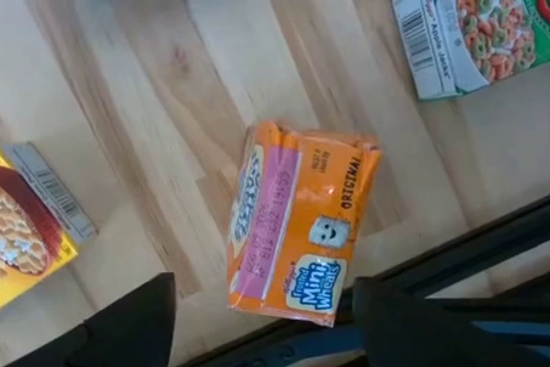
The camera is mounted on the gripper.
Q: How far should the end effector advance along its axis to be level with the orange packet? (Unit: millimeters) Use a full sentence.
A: The approach-axis offset between the TCP and the orange packet is 30 mm.
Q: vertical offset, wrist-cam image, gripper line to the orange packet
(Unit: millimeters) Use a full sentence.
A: To bring the jaws onto the orange packet vertically in the wrist view, the gripper should travel 9 mm up.
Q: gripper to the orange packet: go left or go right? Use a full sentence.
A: To line up with the orange packet, the gripper must shift right.
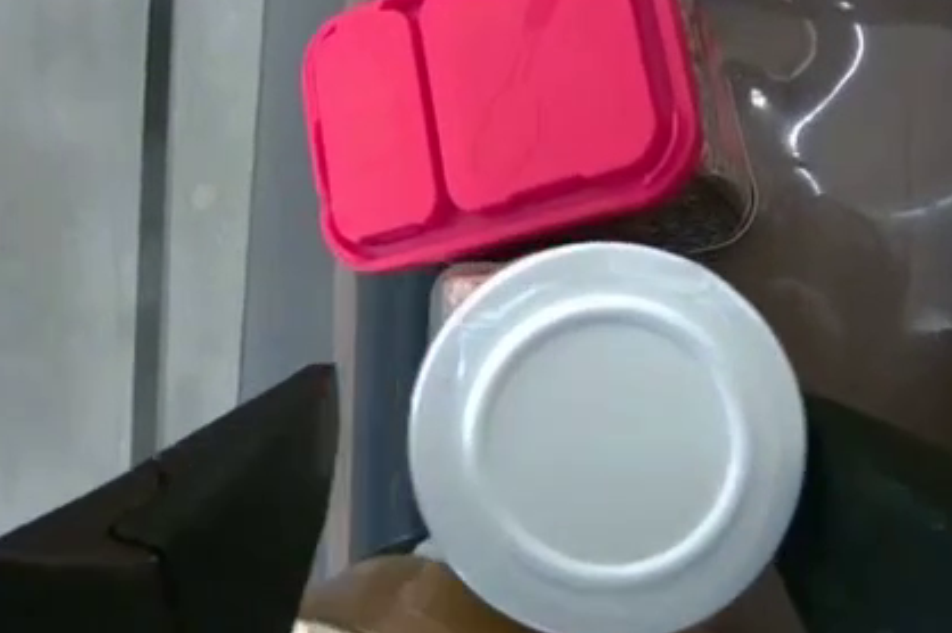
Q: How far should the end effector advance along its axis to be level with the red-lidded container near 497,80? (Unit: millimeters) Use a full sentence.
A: The approach-axis offset between the TCP and the red-lidded container is 18 mm.
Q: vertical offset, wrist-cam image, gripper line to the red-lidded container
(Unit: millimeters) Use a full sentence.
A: To bring the jaws onto the red-lidded container vertically in the wrist view, the gripper should travel 44 mm up.
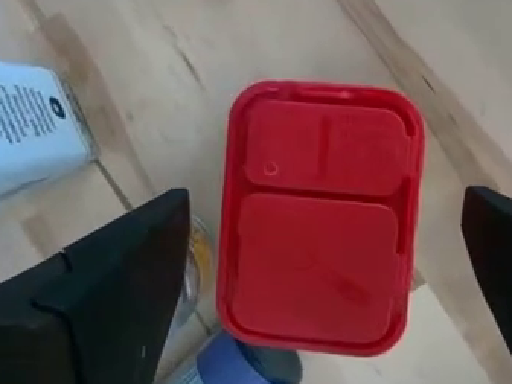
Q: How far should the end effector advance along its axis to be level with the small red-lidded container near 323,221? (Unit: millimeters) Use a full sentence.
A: The approach-axis offset between the TCP and the small red-lidded container is 8 mm.
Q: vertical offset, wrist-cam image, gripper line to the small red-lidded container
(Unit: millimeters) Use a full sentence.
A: To bring the jaws onto the small red-lidded container vertically in the wrist view, the gripper should travel 6 mm down.
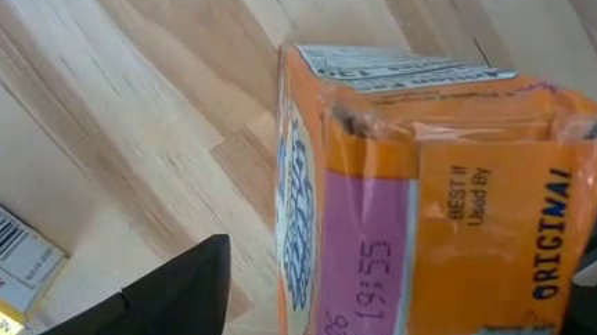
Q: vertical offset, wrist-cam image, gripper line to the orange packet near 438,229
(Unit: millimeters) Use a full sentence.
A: To bring the jaws onto the orange packet near 438,229 vertically in the wrist view, the gripper should travel 30 mm up.
